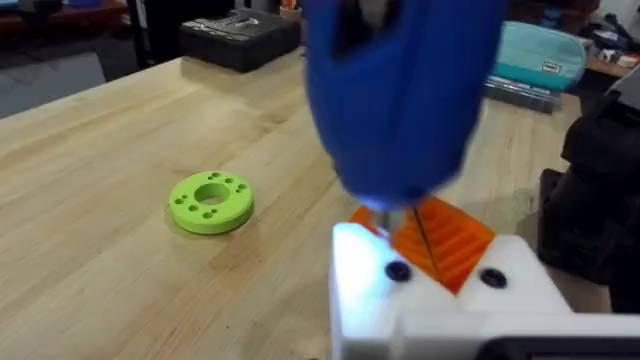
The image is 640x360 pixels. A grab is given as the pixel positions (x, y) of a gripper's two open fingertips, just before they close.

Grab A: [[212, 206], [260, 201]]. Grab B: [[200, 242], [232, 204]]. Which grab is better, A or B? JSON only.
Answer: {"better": "A", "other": "finger_hits_object"}

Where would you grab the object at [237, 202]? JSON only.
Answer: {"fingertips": [[165, 205], [238, 231]]}

